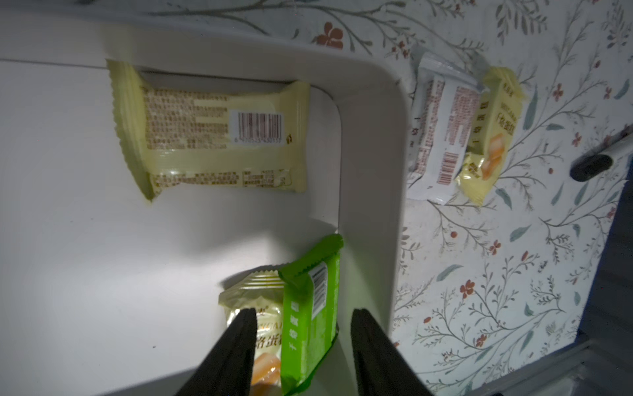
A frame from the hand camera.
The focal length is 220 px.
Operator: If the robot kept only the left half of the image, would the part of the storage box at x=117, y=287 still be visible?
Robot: yes
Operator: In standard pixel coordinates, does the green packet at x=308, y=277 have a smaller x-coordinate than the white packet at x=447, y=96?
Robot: yes
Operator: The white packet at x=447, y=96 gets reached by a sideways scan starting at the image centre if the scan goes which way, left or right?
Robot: right
